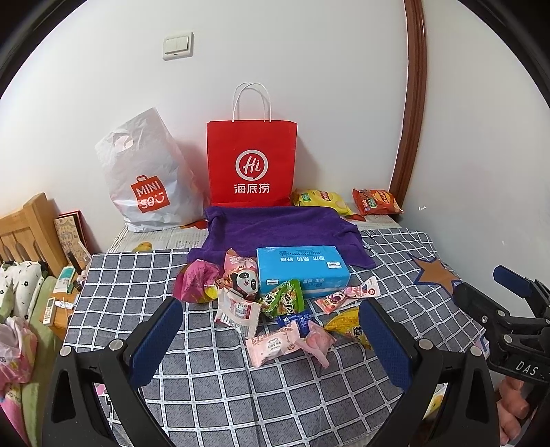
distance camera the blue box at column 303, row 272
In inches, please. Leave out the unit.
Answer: 13.4
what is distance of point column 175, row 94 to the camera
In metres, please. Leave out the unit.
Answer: 0.451
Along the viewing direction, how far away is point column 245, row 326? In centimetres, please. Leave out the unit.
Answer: 28.6
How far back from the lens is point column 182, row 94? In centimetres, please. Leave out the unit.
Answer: 45.7
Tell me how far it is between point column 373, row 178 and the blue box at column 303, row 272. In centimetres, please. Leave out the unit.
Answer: 59.3
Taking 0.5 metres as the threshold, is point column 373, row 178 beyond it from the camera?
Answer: yes
